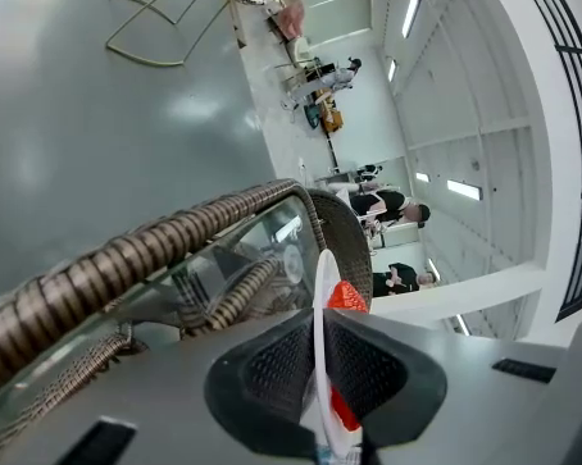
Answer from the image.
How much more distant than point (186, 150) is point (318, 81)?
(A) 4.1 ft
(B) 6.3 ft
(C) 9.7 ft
(B)
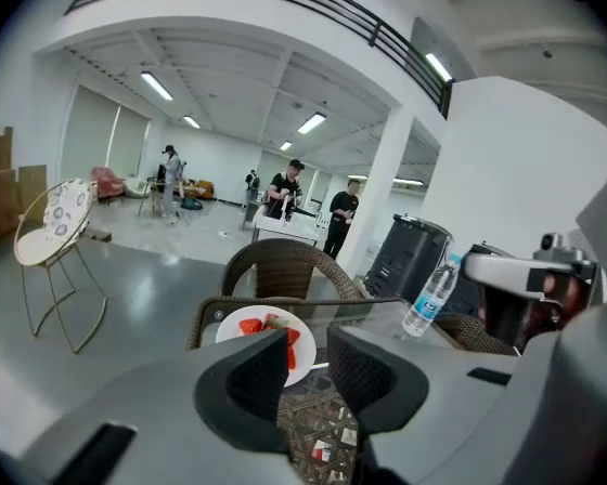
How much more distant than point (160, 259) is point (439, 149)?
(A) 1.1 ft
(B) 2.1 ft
(B)
